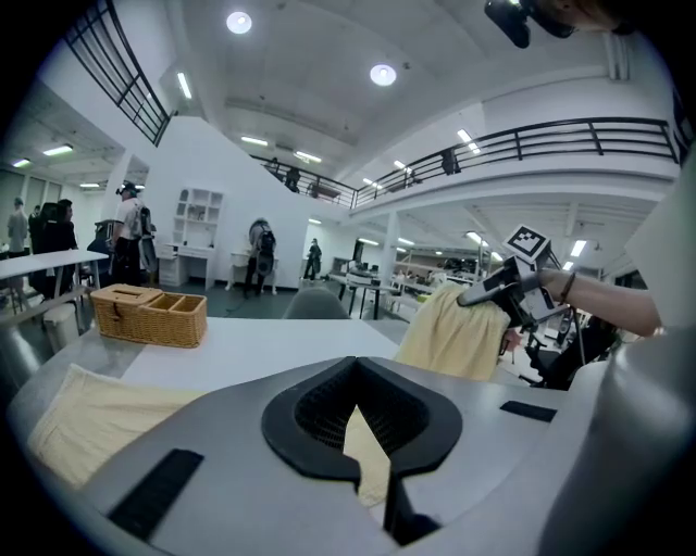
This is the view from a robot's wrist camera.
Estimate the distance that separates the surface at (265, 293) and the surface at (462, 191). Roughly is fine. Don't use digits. Four hundred fourteen centimetres
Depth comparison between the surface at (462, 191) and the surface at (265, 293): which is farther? The surface at (265, 293)
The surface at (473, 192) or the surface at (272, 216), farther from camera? The surface at (272, 216)
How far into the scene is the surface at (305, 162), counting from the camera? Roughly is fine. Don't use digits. Seven hundred four centimetres
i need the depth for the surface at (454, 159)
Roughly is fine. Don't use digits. Two hundred sixty centimetres
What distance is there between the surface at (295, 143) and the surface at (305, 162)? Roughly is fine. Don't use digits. One hundred twelve centimetres
